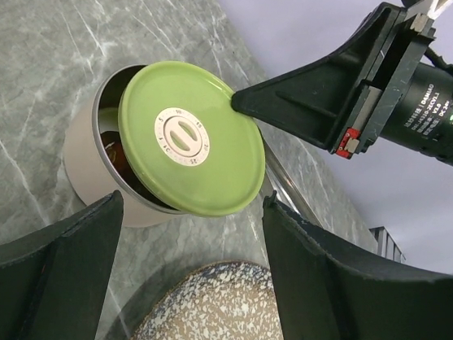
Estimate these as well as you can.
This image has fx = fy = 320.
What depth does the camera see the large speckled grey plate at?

approx. 27.6 cm

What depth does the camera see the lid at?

approx. 21.3 cm

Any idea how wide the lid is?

approx. 11.0 cm

